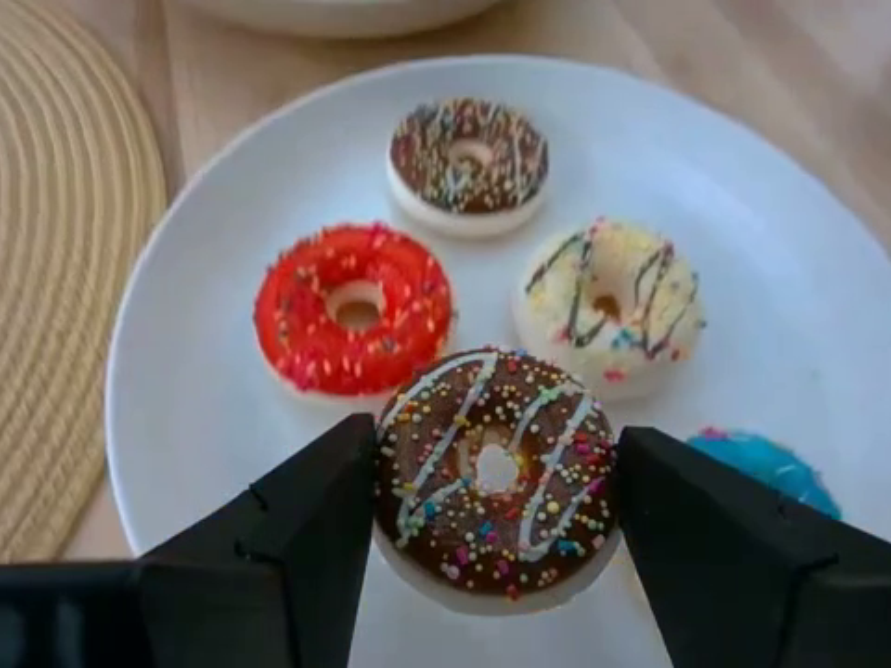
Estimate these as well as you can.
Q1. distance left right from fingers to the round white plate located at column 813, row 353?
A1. Right: 3.3 inches

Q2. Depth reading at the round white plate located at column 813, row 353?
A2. Around 6.0 inches

